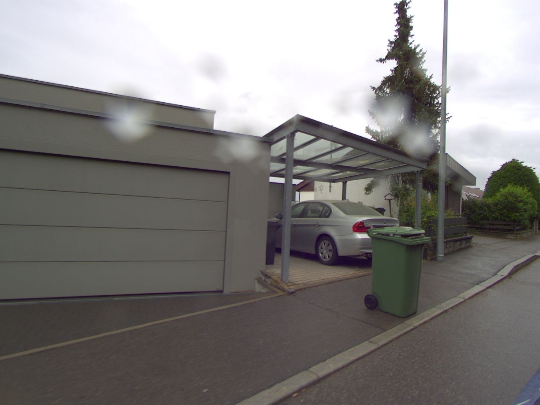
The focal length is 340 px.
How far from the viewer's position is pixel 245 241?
6.31m

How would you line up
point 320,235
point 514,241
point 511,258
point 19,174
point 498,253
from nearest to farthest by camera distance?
1. point 19,174
2. point 320,235
3. point 511,258
4. point 498,253
5. point 514,241

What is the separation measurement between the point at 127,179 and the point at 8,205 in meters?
1.63

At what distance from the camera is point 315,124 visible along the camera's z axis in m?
5.62

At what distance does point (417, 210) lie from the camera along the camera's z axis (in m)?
8.46

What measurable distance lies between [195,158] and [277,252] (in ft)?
12.6

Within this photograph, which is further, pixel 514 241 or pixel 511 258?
pixel 514 241

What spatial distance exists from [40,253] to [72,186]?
1059 millimetres

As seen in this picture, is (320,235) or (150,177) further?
(320,235)

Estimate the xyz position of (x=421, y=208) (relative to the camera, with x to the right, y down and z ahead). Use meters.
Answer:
(3.85, 0.14, 8.35)

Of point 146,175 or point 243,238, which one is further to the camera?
point 243,238

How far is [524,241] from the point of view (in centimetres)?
1421

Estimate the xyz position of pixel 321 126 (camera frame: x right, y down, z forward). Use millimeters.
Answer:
(894, -1273, 5763)

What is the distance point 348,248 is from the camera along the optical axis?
267 inches

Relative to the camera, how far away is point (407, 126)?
36.3 feet

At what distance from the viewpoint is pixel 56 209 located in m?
5.31

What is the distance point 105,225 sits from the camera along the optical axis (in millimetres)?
5564

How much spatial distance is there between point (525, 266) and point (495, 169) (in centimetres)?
1698

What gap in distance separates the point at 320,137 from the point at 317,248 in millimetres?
2595

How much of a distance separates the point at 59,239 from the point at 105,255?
70cm

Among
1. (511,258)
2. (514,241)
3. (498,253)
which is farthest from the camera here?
(514,241)

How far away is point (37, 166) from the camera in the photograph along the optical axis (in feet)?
17.2

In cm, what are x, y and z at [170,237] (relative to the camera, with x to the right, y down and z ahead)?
(-172, 59, 590)
